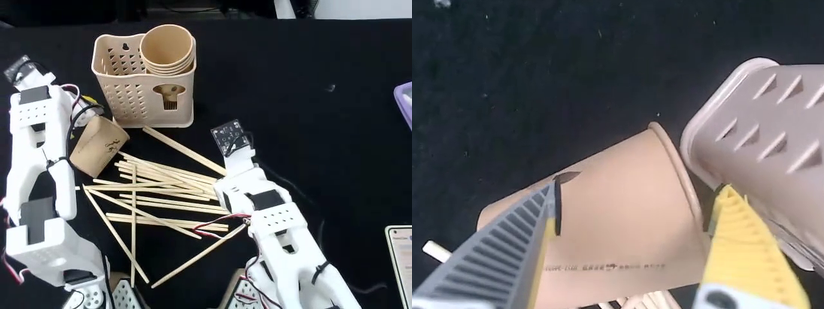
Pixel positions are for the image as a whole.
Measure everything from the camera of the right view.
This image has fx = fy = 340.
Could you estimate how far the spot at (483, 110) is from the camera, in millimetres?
Roughly 153 millimetres.
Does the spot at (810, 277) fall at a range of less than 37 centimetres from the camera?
Yes.
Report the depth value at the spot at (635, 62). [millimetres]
Roughly 160 millimetres.
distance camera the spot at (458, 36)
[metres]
Roughly 0.142 metres.
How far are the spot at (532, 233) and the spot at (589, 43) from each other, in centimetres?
Roughly 9.1 centimetres.
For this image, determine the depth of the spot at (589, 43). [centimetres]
Roughly 15.2 centimetres.
